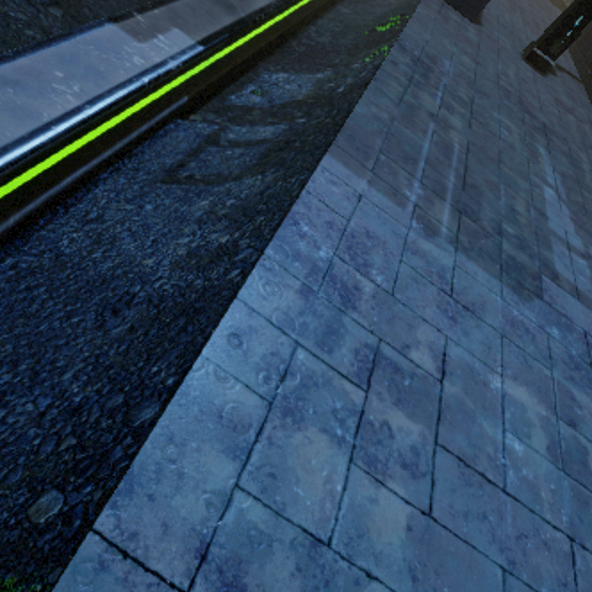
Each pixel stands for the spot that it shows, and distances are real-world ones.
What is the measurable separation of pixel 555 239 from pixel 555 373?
2.11 m

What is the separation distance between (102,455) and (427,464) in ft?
4.81

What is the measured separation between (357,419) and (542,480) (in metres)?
1.19

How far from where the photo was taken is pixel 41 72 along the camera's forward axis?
11.5 feet

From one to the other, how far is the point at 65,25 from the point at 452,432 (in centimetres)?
508

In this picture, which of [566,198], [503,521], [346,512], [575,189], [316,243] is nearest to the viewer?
[346,512]

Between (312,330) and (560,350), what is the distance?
225 cm

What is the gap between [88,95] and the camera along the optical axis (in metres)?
3.61

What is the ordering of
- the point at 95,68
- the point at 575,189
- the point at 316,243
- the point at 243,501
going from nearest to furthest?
the point at 243,501 → the point at 316,243 → the point at 95,68 → the point at 575,189

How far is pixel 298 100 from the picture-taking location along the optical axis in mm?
6207

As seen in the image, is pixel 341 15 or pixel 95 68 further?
pixel 341 15

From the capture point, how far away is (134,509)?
1795 mm

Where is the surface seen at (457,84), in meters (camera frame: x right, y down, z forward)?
(1.99, -2.65, 7.34)

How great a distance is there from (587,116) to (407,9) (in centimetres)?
387

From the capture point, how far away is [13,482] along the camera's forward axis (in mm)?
2119

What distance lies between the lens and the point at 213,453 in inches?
82.0

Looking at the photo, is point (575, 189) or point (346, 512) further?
point (575, 189)

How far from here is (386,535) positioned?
2.31 metres

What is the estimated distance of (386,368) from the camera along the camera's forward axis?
2975 mm

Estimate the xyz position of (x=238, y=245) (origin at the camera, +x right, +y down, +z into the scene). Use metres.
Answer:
(-0.36, -0.31, 3.41)

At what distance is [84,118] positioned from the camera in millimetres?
3455

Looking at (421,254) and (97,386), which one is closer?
(97,386)

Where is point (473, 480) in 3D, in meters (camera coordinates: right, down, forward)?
(0.83, 0.88, 2.81)
